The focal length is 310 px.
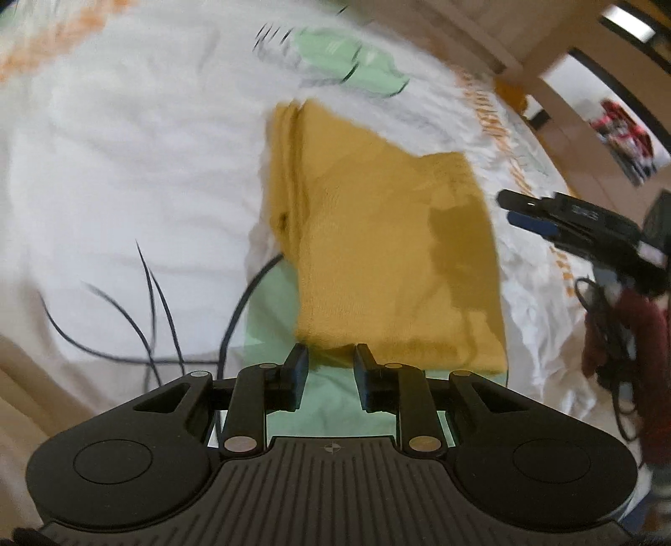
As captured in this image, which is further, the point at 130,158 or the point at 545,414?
the point at 130,158

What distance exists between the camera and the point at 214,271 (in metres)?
0.15

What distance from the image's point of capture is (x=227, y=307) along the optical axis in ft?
0.48

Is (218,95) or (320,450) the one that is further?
(218,95)

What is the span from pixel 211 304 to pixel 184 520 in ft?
0.38

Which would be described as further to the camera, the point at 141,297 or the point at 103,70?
the point at 103,70

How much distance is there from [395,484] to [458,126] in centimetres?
58.2

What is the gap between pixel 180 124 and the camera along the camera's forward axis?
0.631ft

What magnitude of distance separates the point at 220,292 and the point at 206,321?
0.057ft

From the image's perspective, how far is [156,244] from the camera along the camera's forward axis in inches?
5.60

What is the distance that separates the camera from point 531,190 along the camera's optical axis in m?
0.55

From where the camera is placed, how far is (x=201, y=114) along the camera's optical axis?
0.21 meters

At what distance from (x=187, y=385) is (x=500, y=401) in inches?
3.72

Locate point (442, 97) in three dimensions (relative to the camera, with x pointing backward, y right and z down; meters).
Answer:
(-0.526, 0.223, -0.372)

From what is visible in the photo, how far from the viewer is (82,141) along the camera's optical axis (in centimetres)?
14.3

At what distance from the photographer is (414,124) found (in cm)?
39.0

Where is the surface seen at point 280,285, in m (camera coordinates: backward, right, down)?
(-0.167, -0.028, 0.002)

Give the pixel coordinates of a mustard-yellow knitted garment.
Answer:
[378, 235]

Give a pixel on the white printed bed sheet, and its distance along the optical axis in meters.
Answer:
(105, 168), 0.144 meters
